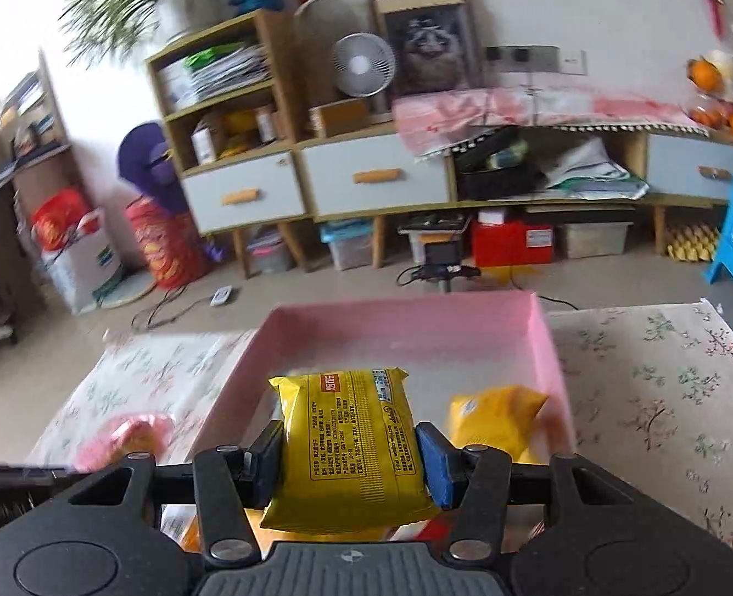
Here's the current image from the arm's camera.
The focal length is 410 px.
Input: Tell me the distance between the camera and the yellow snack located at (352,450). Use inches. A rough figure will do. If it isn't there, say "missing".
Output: 5 in
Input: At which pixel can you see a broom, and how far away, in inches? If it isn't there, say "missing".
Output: missing
